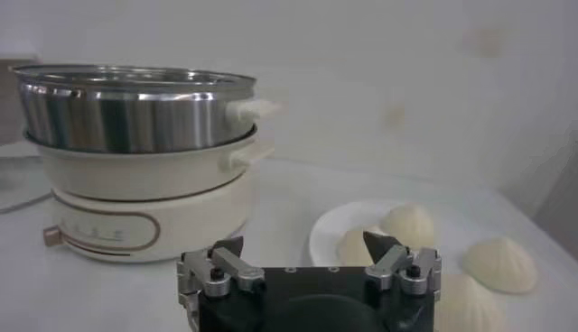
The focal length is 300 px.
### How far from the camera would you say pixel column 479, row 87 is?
I'd estimate 626 millimeters.

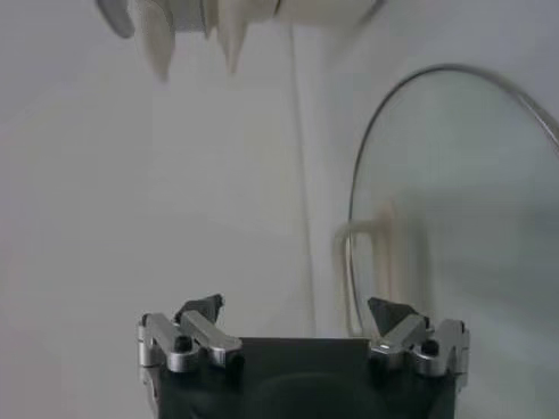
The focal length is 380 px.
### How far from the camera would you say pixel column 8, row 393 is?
I'd estimate 575 millimeters.

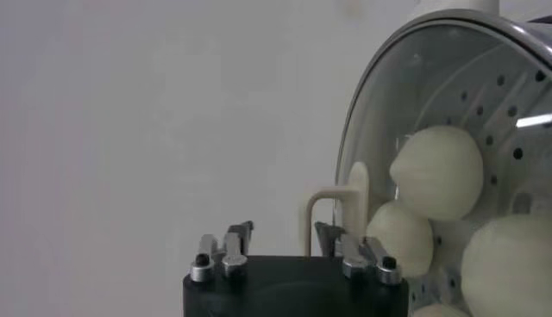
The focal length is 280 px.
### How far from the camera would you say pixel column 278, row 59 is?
I'd estimate 515 millimeters.

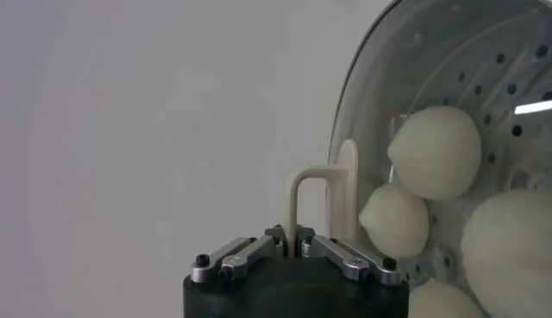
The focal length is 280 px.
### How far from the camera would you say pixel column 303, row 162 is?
I'd estimate 530 millimeters.

